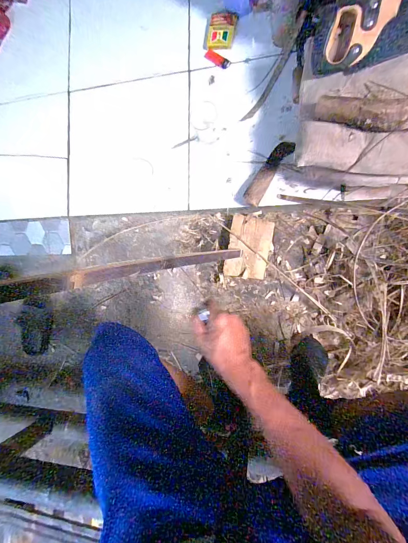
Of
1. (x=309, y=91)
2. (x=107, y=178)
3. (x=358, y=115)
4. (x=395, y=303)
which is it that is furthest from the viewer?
(x=107, y=178)

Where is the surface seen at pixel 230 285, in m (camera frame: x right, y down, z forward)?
(0.076, 0.042, 0.794)

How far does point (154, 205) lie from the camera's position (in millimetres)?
808

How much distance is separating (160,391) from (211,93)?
2.476ft

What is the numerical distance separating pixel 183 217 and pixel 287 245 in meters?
0.308

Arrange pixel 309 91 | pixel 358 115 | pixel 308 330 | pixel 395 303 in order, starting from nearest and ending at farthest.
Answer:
pixel 358 115, pixel 309 91, pixel 395 303, pixel 308 330

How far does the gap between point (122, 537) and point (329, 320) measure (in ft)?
1.938

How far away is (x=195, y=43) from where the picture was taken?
0.760m

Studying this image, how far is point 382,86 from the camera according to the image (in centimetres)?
52.3

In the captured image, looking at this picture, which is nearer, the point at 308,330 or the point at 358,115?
the point at 358,115

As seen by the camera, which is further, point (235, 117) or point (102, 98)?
point (102, 98)

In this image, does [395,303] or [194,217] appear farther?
[194,217]

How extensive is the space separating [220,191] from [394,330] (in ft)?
1.772

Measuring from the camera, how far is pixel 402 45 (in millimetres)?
499

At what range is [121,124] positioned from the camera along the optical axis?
82.8 centimetres

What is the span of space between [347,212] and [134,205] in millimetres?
593

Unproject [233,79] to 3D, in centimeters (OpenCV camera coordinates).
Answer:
(7.8, -51.5, 73.9)

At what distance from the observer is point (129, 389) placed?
0.481 meters

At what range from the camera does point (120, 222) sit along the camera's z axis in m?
0.865

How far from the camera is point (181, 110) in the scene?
2.560ft

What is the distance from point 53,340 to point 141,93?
2.787 ft

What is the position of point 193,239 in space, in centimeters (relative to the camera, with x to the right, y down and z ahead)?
(-3.0, -9.4, 80.8)

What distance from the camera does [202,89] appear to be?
29.83 inches
